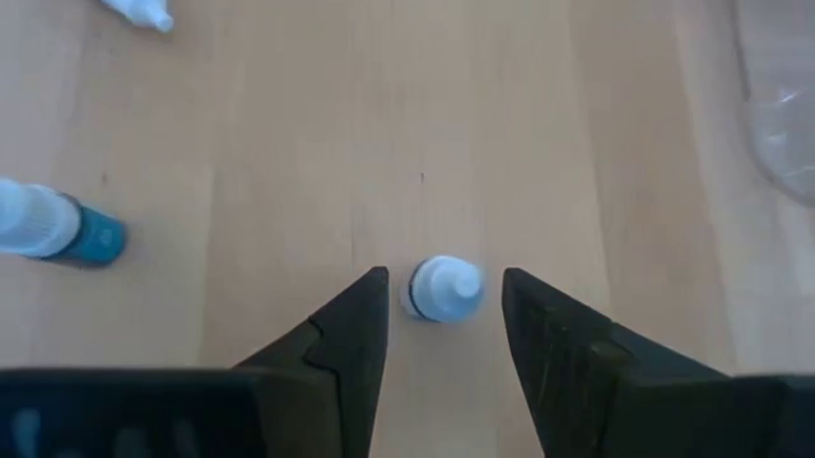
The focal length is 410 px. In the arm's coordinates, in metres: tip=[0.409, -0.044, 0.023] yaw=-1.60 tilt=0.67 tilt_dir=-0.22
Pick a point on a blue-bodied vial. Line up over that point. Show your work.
Blue-bodied vial: at (57, 229)
Going straight down, the gripper lands at: (445, 298)
Error right in the picture ≈ -0.094 m
Error up in the picture ≈ 0.014 m
Picture right, in the arm's axes = (cos(yaw), sin(yaw)) = (cos(-1.60), sin(-1.60)) = (-0.029, -1.000)
Picture up, in the arm's axes = (-sin(yaw), cos(yaw)) = (1.000, -0.029)
Move = error right * picture right + error up * picture up = -0.094 * (-0.029, -1.000) + 0.014 * (1.000, -0.029) = (0.017, 0.094) m
New position = tip + move = (0.409, -0.044) + (0.017, 0.094) = (0.426, 0.050) m
Distance to move = sqrt(0.017^2 + 0.094^2) = 0.096 m
Lined up before the move (within 0.02 m)? 0.096 >= 0.02, so no
